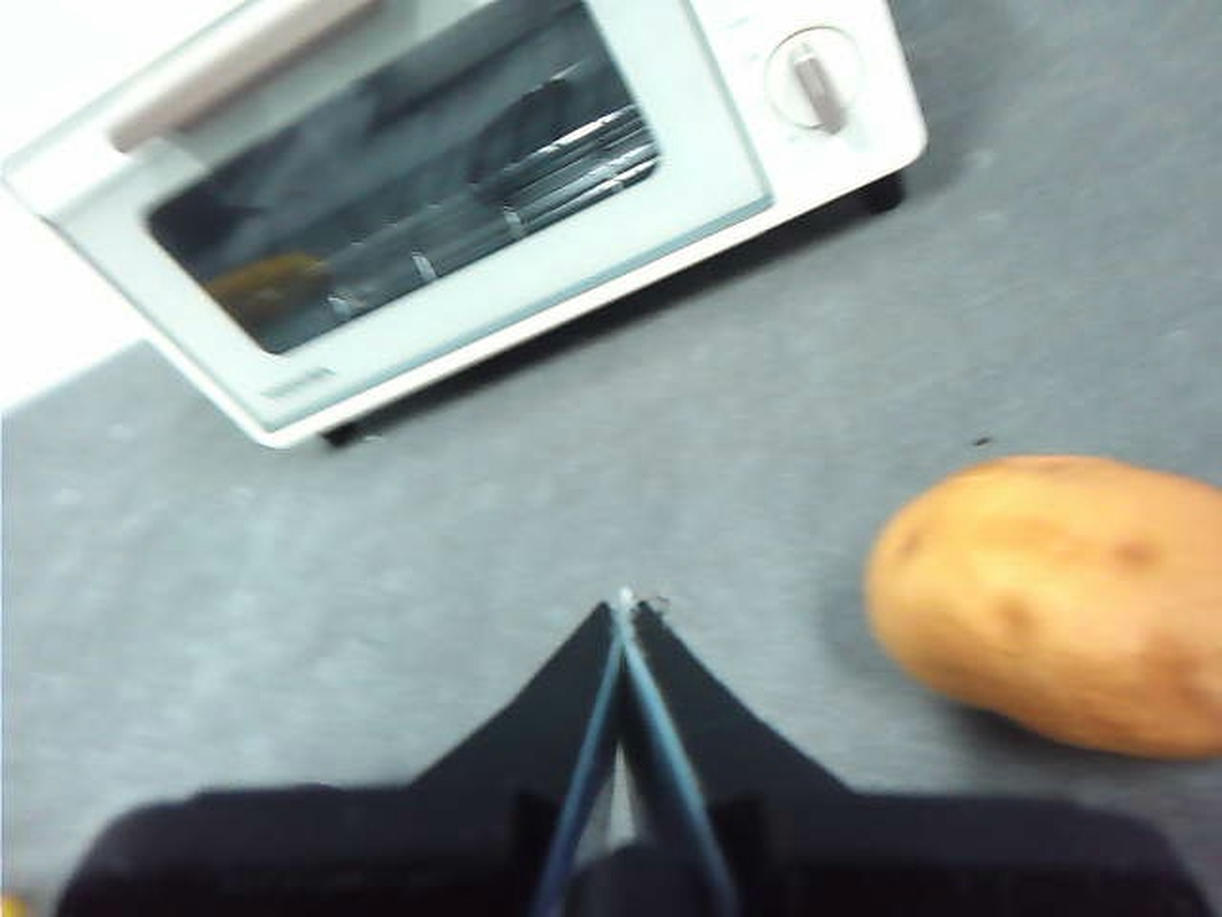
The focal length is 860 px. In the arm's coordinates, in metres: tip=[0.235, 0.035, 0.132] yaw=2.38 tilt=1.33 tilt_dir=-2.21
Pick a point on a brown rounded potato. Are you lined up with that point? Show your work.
Brown rounded potato: pixel (1045, 587)
Spot straight below the gripper: below the image
Gap right in the image ≈ 0.065 m
Gap up in the image ≈ 0.033 m
Image right, in the arm's axes = (cos(yaw), sin(yaw)) = (cos(2.38), sin(2.38)) = (-0.724, 0.690)
Image up, in the arm's axes = (-sin(yaw), cos(yaw)) = (-0.690, -0.724)
Move = gap right · image right + gap up · image up = 0.065 · (-0.724, 0.690) + 0.033 · (-0.690, -0.724) = (-0.070, 0.021) m
New position = tip + move = (0.235, 0.035) + (-0.070, 0.021) = (0.165, 0.056) m
Distance to move = √((-0.070)² + 0.021²) = 0.073 m
Lined up (within 0.02 m)? 0.073 ≥ 0.02, so no
